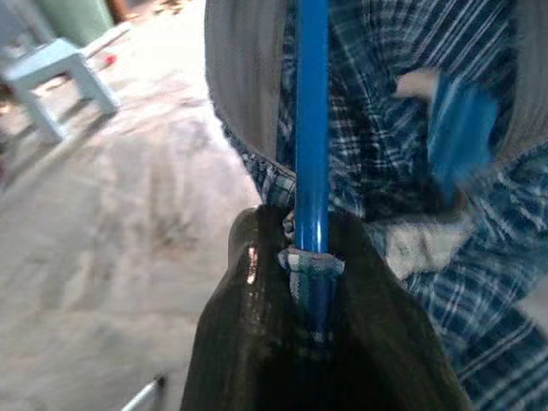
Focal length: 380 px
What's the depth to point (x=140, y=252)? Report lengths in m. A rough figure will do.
1.02 m.
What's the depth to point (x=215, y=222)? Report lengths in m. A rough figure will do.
1.06 m.
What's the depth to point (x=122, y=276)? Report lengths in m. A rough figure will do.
0.98 m.
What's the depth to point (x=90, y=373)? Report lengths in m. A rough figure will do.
0.83 m.
